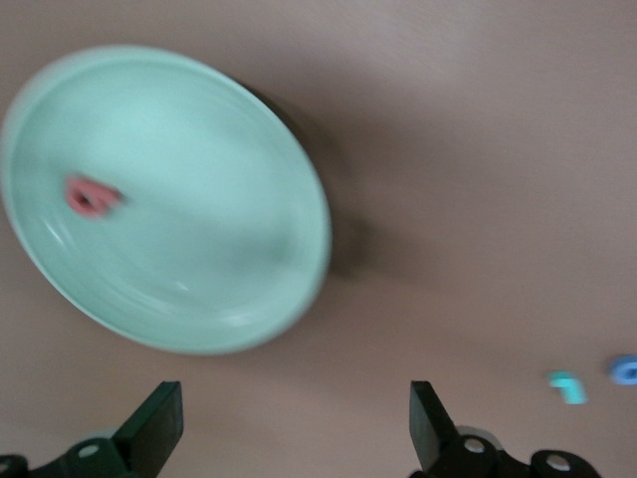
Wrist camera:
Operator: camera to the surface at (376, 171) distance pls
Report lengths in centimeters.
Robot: From the lens, the surface at (376, 171) is about 24.1 centimeters away.
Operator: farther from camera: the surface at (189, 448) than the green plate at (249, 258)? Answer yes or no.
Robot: Yes.
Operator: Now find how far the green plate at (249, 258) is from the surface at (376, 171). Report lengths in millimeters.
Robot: A straight line from the surface at (376, 171) to the green plate at (249, 258) would be 105 millimeters long.
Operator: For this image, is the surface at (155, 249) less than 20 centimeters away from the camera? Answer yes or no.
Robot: No.
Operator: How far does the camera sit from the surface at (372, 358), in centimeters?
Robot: From the lens, the surface at (372, 358) is about 30.9 centimeters away.
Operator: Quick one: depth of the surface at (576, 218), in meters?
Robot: The surface at (576, 218) sits 0.246 meters from the camera.
